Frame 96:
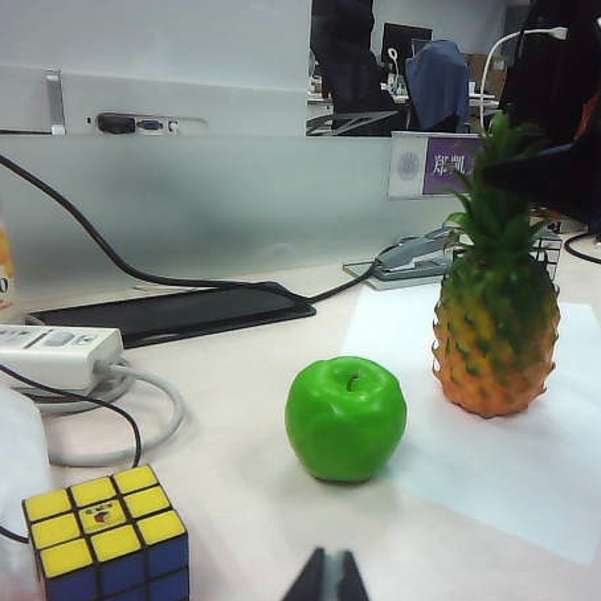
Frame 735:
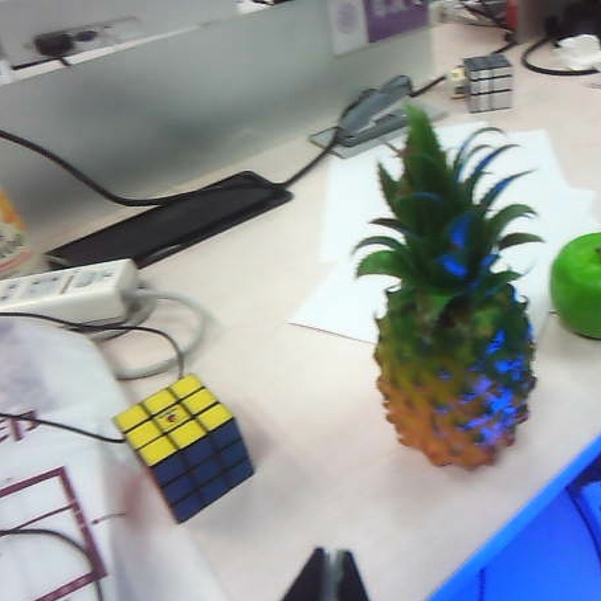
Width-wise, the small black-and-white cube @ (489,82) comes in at 7.0 cm.
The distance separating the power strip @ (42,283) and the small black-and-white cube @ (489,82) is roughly 60.7 cm.
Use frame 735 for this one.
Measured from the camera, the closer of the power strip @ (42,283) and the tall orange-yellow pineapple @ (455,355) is the tall orange-yellow pineapple.
